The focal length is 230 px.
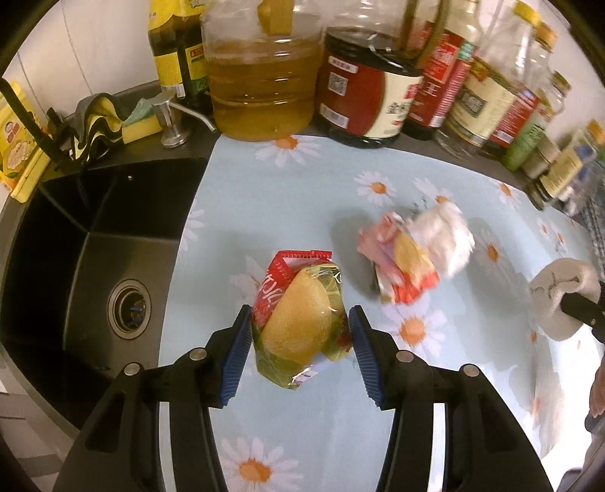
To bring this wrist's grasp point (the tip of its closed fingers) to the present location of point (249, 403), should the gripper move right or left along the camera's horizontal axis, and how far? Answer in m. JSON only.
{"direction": "left", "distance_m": 0.036}

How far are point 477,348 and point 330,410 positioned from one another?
0.136m

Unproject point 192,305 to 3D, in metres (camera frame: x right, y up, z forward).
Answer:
(-0.080, -0.038, 0.152)

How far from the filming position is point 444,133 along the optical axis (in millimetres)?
226

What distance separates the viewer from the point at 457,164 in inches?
9.22

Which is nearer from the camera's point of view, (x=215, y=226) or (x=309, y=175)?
(x=215, y=226)

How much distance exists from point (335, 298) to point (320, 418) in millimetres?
91

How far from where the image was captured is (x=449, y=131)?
0.218 meters

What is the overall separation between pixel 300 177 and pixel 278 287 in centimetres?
12.4

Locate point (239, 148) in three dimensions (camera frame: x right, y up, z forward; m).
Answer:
(-0.064, 0.106, 0.213)

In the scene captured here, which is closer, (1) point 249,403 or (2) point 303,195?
(1) point 249,403

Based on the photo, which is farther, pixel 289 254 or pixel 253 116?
pixel 253 116

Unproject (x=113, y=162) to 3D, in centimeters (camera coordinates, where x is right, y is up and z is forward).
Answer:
(-24.2, 11.5, 20.6)

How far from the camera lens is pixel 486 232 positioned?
0.646ft

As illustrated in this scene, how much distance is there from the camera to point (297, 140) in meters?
0.223

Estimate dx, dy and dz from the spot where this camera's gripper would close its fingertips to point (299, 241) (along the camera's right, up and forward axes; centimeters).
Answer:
(-0.3, 4.4, 4.7)

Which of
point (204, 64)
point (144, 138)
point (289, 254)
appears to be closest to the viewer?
point (289, 254)

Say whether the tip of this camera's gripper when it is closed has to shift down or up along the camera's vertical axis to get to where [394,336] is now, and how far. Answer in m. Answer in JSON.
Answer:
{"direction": "down", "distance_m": 0.026}

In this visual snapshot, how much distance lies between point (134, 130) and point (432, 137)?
381 millimetres

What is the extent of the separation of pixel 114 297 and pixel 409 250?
0.475 metres

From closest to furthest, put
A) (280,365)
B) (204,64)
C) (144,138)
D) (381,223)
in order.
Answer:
(280,365) < (381,223) < (204,64) < (144,138)

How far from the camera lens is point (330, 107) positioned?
196 millimetres

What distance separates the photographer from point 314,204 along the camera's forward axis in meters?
0.192

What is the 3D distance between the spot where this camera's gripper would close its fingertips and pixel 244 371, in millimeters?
60

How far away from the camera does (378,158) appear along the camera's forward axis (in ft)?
0.725

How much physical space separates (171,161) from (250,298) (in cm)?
17.6

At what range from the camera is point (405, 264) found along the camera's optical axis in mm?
131
